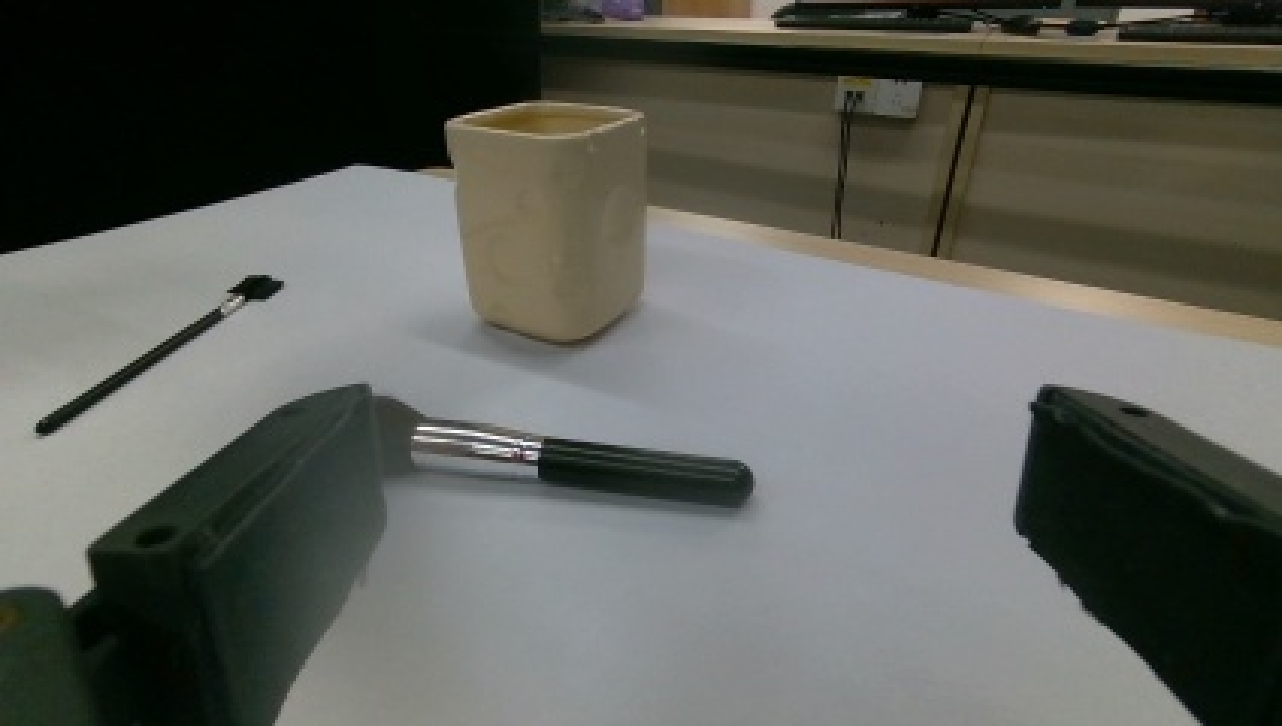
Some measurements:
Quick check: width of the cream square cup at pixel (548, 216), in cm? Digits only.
9.8

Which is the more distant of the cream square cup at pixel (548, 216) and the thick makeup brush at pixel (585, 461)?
cream square cup

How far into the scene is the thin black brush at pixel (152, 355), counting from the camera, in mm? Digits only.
336

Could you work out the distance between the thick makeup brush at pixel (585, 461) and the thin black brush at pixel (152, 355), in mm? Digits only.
250

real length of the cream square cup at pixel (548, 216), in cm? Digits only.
13.7

